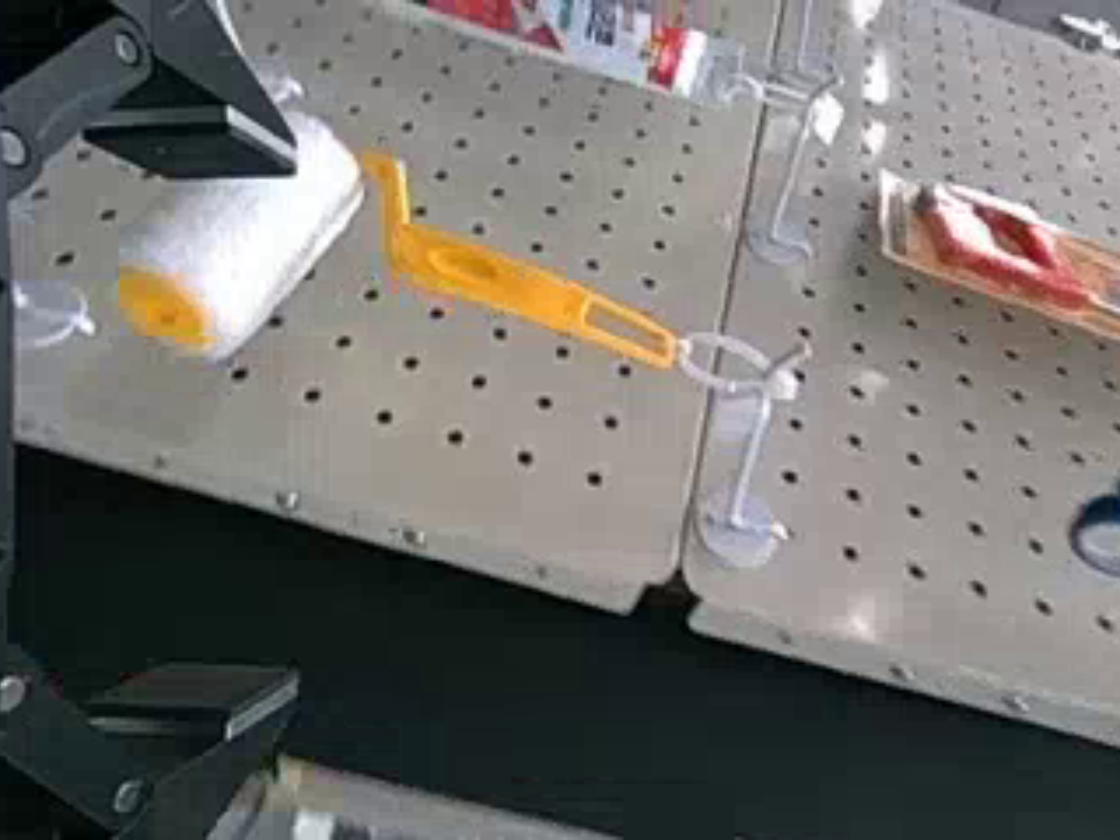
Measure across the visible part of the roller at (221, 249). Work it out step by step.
True size ≈ 8.2 cm
Endpoints: (140, 332), (335, 136)
Size in the image = √((335 − 140)² + (332 − 136)²) = 276 px
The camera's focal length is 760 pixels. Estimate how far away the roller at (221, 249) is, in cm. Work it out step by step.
Distance from the camera = focal length × true size / size in the image = 760 × 8.2 / 276 = 22.6 cm
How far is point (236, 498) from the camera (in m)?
0.29
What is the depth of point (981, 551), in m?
0.33
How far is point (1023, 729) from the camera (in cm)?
31.8
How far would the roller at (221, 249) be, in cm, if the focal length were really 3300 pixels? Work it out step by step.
Distance from the camera = focal length × true size / size in the image = 3300 × 8.2 / 276 = 98.0 cm
